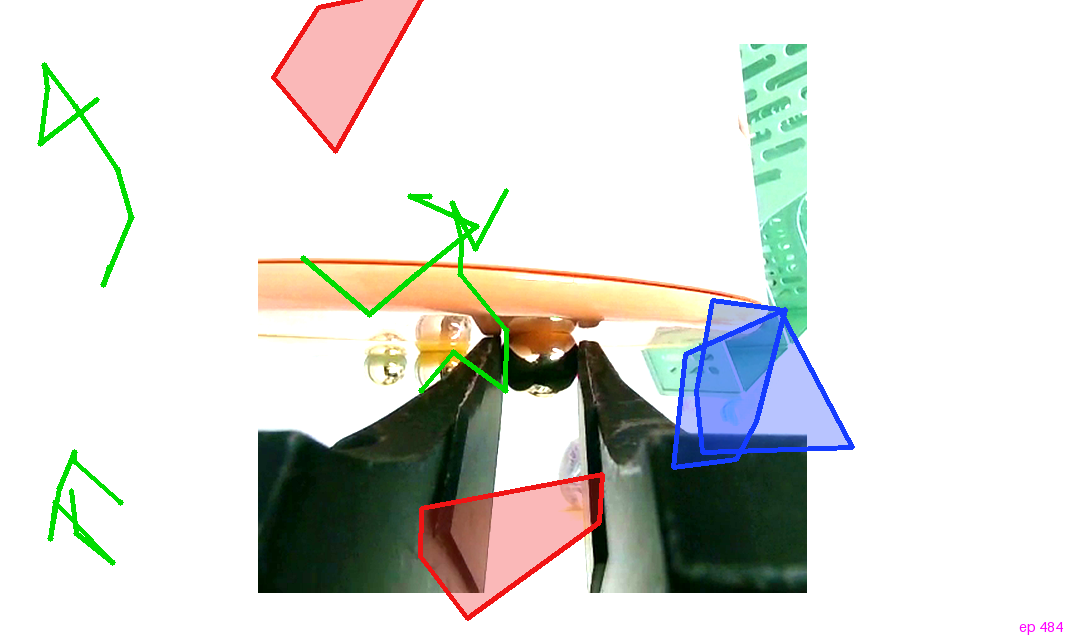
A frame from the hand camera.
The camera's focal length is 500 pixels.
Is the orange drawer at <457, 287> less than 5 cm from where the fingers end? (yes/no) no
